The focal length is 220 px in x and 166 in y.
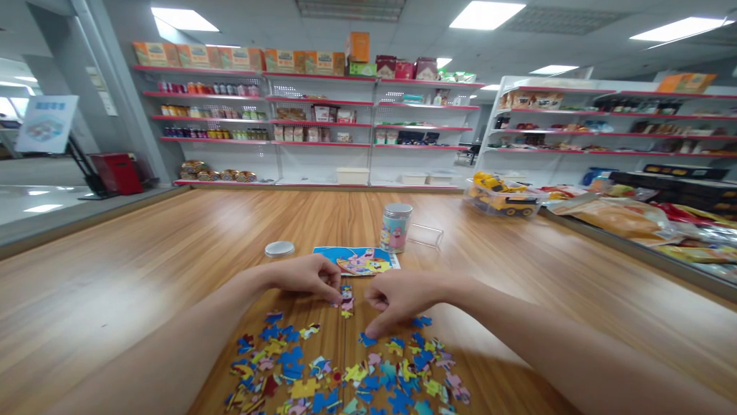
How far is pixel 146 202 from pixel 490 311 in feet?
3.122

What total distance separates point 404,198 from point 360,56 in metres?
2.201

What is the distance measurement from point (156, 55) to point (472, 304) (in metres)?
3.252

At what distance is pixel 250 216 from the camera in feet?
2.009

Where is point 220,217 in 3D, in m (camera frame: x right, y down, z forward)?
(-0.403, 0.034, 0.603)

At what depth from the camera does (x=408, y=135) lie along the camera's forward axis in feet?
8.829

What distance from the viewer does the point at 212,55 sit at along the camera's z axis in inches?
77.83

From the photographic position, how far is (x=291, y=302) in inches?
12.61

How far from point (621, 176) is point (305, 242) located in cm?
112.7

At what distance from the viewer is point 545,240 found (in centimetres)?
53.4

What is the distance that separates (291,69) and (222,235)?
8.420 ft

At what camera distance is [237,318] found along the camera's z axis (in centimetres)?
24.0

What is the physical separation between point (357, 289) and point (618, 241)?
63.1 centimetres

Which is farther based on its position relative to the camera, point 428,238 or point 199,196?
point 199,196

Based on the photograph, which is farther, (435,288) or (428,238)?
(428,238)

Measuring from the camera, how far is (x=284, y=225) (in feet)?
1.865

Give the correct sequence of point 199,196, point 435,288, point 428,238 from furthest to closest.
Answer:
point 199,196, point 428,238, point 435,288

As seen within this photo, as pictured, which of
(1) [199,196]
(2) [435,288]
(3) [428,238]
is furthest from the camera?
(1) [199,196]

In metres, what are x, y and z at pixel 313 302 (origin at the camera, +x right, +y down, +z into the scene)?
(-0.078, 0.177, 0.322)

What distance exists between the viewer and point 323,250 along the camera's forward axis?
453 mm

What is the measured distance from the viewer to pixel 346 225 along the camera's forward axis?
57.6 cm

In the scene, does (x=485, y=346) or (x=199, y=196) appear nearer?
(x=485, y=346)

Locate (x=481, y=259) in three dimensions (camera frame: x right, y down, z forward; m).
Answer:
(0.221, 0.134, 0.450)
